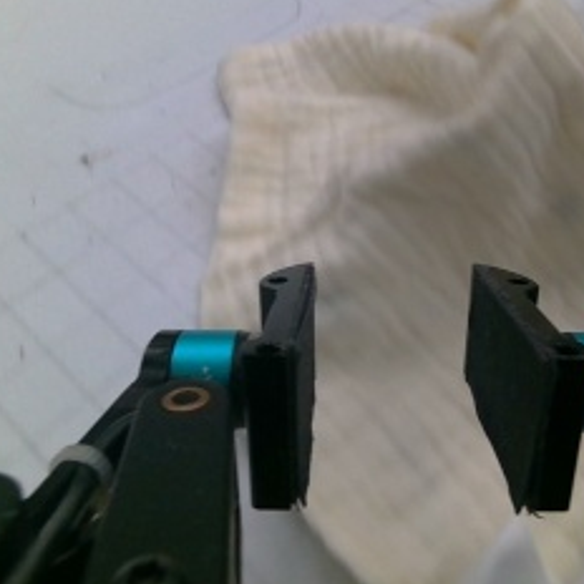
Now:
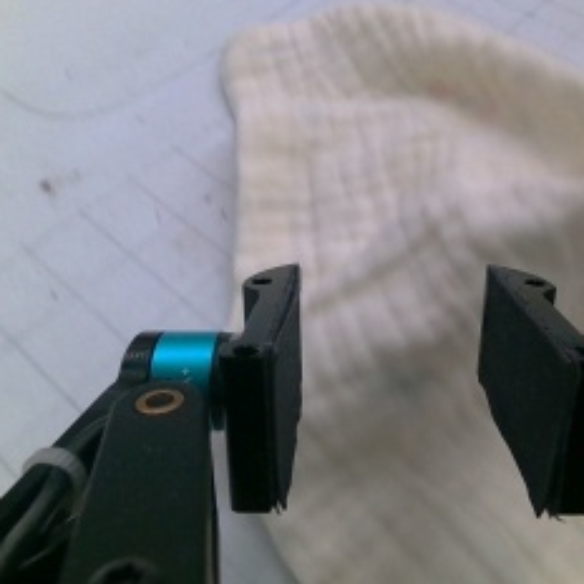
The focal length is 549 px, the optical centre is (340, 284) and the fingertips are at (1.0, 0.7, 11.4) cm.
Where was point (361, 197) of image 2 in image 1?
[323, 172]
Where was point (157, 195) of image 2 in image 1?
[173, 168]
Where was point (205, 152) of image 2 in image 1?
[213, 136]
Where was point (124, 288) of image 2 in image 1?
[144, 235]
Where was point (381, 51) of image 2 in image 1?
[350, 64]
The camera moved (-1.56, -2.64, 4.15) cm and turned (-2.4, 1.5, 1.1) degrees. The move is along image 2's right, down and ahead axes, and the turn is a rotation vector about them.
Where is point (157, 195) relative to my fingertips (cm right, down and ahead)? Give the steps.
Same point in image 1: (173, 168)
Lens distortion: small
With the camera's turn undone = (173, 168) rotated by (2.4, -1.5, -1.1) degrees = (153, 146)
Parallax in y = 146 - 195 = -49 px
Pixels from centre = 146 - 284 = -138 px
Depth = (focal length · move down - pixels from centre · move ahead) / parallax = (549 · (-2.64) - (-138) · 4.15) / (-49) = (-1449.36 - (-572.7)) / (-49) = -876.66 / (-49) = 17.9 cm
Right of the camera = (x - centre x) · depth / focal length = (157 - 340) · 17.9 / 549 = -6.0 cm
Down from the camera = (y - centre y) · depth / focal length = (195 - 284) · 17.9 / 549 = -2.9 cm
From the fingertips = (right, down, depth) - fingertips = (-6.0, -2.9, 17.9) - (1.0, 0.7, 11.4) = (-7.0, -3.6, 6.5) cm
Between the fingers? no
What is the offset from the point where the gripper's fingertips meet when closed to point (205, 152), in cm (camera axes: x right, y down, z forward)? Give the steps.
Same point in image 1: (213, 136)
Lens distortion: small
With the camera's turn undone = (213, 136) rotated by (2.4, -1.5, -1.1) degrees = (193, 113)
Parallax in y = 113 - 152 = -39 px
Pixels from centre = 113 - 284 = -171 px
Depth = (focal length · move down - pixels from centre · move ahead) / parallax = (549 · (-2.64) - (-171) · 4.15) / (-39) = (-1449.36 - (-709.65)) / (-39) = -739.71 / (-39) = 19.0 cm
Right of the camera = (x - centre x) · depth / focal length = (205 - 340) · 19.0 / 549 = -4.7 cm
Down from the camera = (y - centre y) · depth / focal length = (152 - 284) · 19.0 / 549 = -4.6 cm
From the fingertips = (right, down, depth) - fingertips = (-4.7, -4.6, 19.0) - (1.0, 0.7, 11.4) = (-5.7, -5.3, 7.6) cm
Between the fingers? no
